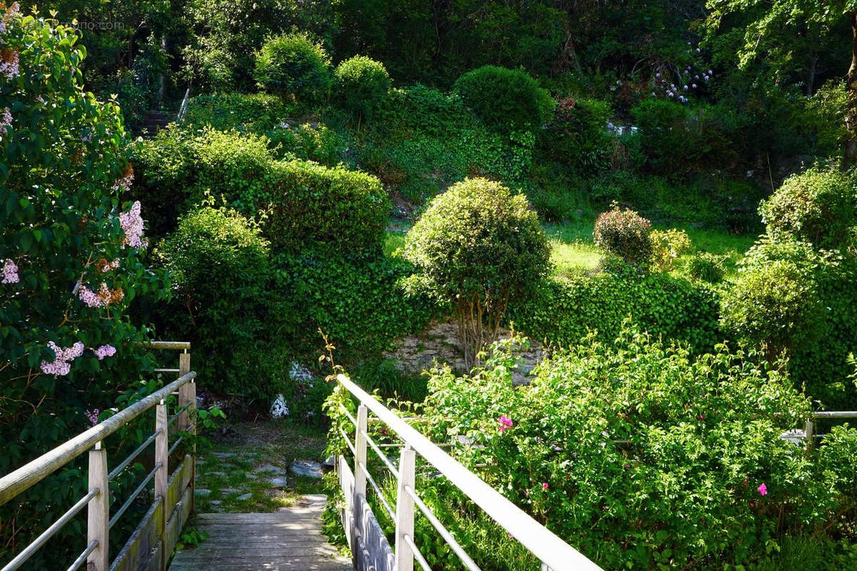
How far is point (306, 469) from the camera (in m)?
6.930
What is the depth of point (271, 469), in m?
6.797
